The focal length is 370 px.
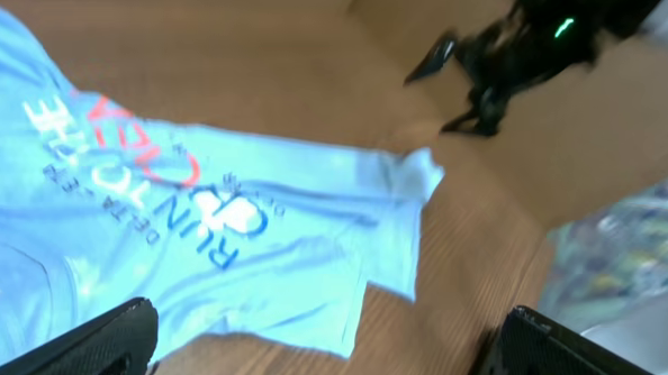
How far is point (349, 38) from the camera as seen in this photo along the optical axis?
33.79 inches

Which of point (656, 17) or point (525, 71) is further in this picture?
point (525, 71)

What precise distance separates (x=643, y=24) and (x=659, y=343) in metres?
0.279

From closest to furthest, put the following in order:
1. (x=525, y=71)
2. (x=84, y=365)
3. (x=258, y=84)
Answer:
(x=84, y=365)
(x=525, y=71)
(x=258, y=84)

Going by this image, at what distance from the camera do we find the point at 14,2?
0.439 m

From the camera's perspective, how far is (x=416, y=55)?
91.4 centimetres

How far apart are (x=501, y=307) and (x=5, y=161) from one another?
681 mm

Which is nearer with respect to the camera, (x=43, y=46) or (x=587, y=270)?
(x=43, y=46)

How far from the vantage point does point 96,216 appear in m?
0.353

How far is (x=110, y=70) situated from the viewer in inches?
18.08

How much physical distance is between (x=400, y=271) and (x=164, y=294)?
0.316 meters

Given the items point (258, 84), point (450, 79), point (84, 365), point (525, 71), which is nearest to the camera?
point (84, 365)

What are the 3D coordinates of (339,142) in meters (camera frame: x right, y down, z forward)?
(0.008, -0.077, 0.620)

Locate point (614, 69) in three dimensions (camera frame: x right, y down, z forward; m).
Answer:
(0.530, -0.224, 0.687)

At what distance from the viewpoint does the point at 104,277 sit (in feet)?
1.074

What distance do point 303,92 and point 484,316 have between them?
1.560ft

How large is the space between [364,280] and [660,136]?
63.6 cm

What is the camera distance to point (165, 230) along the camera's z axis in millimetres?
382

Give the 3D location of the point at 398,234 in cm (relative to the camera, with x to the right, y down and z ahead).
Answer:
(10.0, 7.3, 57.0)

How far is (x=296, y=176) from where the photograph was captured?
524 millimetres

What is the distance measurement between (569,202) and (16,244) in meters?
0.941

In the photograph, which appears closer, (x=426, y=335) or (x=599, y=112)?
(x=426, y=335)

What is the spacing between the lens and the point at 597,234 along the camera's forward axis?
848mm
